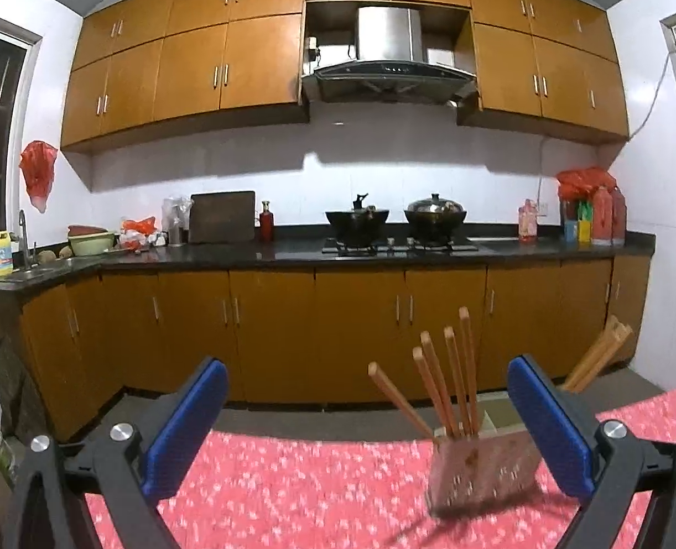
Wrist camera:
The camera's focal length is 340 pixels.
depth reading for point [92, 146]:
167 cm
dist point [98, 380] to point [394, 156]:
201 cm
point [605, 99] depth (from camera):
137 cm
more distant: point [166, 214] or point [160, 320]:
point [166, 214]
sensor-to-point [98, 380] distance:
134 cm
